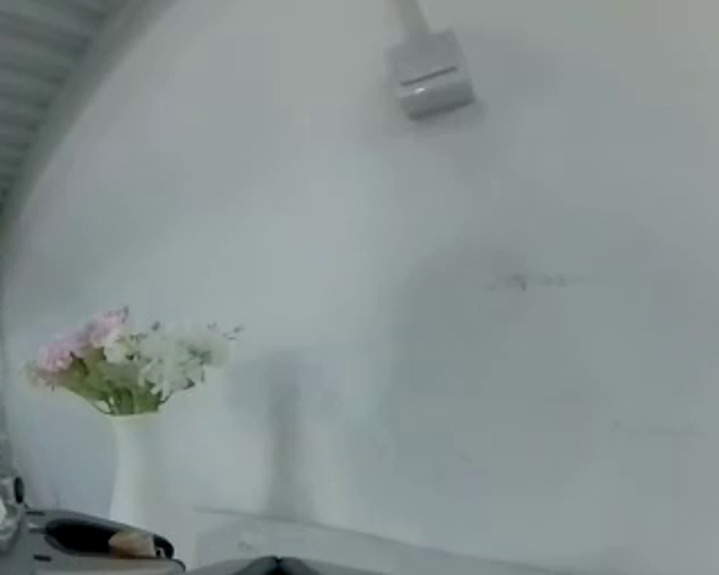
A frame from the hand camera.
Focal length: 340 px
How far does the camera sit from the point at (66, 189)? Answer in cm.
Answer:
It's about 107.1 centimetres away.
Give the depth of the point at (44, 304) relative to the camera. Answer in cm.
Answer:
It's about 111.4 centimetres away.
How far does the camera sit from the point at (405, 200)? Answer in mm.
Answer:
Roughly 449 millimetres.
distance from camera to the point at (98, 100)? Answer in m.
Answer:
Depth: 1.013 metres.
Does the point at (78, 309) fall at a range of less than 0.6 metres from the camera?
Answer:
no
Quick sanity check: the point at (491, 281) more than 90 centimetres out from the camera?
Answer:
no
